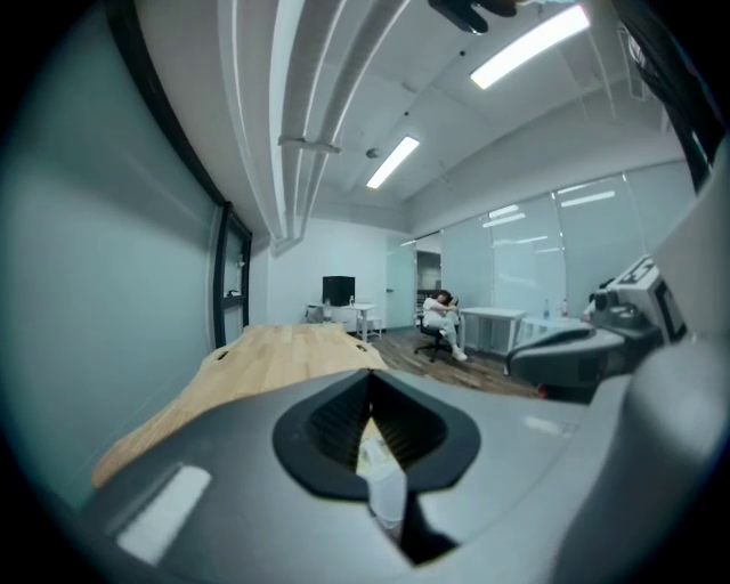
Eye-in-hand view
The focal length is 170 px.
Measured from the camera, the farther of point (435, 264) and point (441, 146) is point (435, 264).
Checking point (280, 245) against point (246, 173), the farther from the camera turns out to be point (280, 245).
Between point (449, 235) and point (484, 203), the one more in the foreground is point (484, 203).
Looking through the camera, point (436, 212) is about 368cm away.
